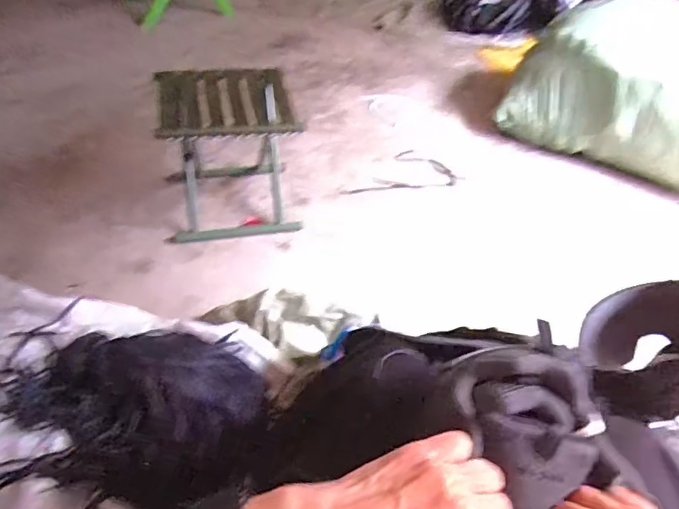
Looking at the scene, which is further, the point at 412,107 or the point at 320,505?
the point at 412,107

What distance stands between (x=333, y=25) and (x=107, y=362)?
183.8cm

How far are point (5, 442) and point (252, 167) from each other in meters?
0.88

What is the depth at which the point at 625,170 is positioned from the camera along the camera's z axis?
5.131ft

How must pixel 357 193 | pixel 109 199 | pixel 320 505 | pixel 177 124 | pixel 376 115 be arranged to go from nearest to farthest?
pixel 320 505
pixel 177 124
pixel 109 199
pixel 357 193
pixel 376 115

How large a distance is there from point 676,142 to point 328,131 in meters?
1.00

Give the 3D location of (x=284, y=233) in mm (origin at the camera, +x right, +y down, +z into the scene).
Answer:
(-137, -53, 1263)

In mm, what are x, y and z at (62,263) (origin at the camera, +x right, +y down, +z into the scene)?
(-592, 18, 1084)

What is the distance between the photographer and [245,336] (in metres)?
0.94

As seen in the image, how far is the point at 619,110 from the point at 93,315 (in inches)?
57.65

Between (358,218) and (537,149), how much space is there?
2.254ft

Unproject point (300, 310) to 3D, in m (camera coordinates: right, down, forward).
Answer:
(-0.076, 0.108, 0.986)

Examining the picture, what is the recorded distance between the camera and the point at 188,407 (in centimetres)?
80.6

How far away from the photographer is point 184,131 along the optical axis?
101.7 cm

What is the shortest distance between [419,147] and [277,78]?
1.935ft

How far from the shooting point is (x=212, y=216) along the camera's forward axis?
4.617 ft

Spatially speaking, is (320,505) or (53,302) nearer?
(320,505)

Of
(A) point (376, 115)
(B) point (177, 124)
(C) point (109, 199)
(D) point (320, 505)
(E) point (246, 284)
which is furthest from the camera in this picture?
(A) point (376, 115)

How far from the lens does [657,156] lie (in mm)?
1464

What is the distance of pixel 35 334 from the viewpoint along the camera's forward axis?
3.275 ft

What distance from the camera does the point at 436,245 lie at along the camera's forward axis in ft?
4.14

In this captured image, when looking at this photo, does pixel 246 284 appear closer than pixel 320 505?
No

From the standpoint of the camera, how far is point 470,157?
5.191ft
